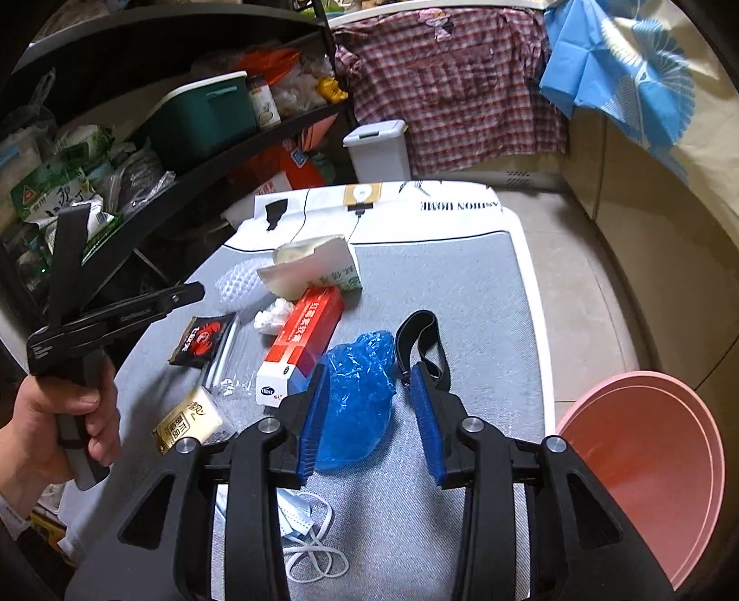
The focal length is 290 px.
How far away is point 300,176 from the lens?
786mm

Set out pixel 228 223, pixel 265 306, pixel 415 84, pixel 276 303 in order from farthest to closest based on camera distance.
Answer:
pixel 415 84 > pixel 228 223 > pixel 265 306 > pixel 276 303

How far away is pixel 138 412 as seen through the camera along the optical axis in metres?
0.227

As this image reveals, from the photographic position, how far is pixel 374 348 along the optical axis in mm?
187

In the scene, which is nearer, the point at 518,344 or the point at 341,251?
the point at 518,344

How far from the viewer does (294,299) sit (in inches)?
11.44

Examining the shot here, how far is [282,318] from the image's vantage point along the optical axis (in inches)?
10.10

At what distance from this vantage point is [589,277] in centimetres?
62.0

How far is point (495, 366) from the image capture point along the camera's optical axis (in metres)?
0.189

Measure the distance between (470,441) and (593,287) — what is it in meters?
0.780

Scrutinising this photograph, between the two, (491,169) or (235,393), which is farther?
(491,169)

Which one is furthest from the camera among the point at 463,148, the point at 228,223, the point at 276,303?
the point at 463,148

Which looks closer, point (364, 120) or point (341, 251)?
point (341, 251)

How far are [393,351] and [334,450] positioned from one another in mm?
79

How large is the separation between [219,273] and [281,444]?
0.381m

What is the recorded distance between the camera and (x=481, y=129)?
2.823 feet

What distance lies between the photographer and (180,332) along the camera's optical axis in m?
0.307

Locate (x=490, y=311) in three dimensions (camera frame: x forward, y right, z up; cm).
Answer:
(22.5, 10.2, -0.9)

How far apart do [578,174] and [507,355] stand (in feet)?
2.999

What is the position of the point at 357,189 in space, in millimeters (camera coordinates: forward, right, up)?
(421, -18, 173)

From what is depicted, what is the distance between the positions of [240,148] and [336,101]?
61.6 cm

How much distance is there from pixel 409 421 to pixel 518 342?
0.101m

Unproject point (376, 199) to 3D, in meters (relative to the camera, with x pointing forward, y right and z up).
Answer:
(0.404, 0.011, 0.150)
